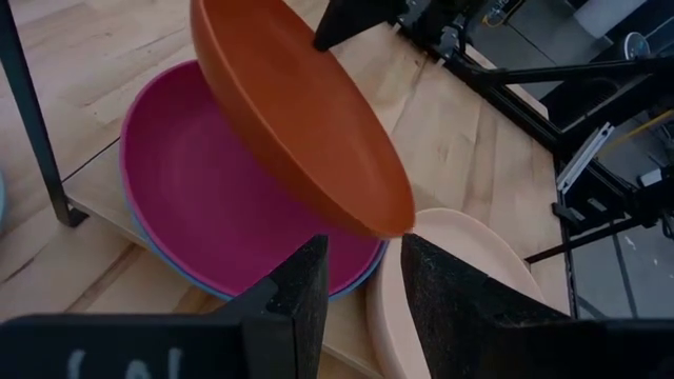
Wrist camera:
If you covered the right half of this photo with your hand, would most of the blue plate at pixel (217, 293) still be visible?
A: yes B: no
Answer:
A
If the photo were flipped horizontally, which side would the blue plate at pixel (217, 293) be on, right or left?
A: right B: left
Answer:
A
